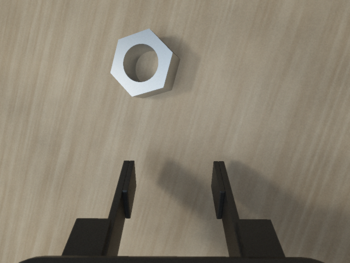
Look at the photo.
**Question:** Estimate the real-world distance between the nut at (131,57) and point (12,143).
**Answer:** 4.3 inches

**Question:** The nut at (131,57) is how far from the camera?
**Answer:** I'd estimate 6.1 inches.

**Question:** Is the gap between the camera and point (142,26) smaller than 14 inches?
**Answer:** Yep.

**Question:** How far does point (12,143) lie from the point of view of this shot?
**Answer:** It's about 7.5 inches away.

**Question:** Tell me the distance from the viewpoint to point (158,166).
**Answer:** 6.4 inches, roughly.

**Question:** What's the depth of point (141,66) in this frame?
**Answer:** It's 6.4 inches away.

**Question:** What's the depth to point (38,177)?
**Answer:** Looks like 7.4 inches.

